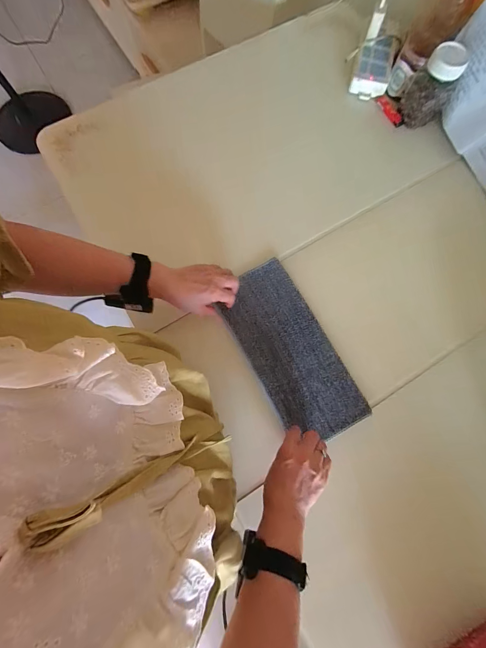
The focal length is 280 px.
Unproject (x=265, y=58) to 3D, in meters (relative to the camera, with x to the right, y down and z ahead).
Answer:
(0.052, -0.616, 0.657)

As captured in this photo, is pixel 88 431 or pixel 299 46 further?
pixel 299 46

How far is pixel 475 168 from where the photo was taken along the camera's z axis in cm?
56.7

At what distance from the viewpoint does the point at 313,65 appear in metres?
0.662

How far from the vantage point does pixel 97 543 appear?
157 mm

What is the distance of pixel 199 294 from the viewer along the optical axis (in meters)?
0.422

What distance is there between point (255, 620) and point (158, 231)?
74.0cm

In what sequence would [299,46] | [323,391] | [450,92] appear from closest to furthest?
[323,391] → [450,92] → [299,46]

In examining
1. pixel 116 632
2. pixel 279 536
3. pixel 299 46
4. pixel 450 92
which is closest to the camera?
pixel 116 632

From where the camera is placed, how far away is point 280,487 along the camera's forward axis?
357 mm

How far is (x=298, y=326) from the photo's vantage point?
491 mm

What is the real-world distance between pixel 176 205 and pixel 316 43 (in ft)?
1.569

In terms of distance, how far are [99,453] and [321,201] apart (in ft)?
2.683

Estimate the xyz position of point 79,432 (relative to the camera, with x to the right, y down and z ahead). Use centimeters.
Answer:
(-10.2, 6.8, 17.7)

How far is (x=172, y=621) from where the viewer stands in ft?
0.542

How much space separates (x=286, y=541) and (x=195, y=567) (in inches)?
7.07

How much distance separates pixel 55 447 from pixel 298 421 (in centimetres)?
36.8

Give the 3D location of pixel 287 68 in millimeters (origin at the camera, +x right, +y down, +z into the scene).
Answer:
(105, -603, 669)

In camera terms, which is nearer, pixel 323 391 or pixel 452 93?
pixel 323 391

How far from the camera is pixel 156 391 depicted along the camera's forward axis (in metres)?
0.224

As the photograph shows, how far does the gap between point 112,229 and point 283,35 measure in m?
0.590

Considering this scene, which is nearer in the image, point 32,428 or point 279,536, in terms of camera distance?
point 32,428

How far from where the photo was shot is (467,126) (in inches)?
21.33
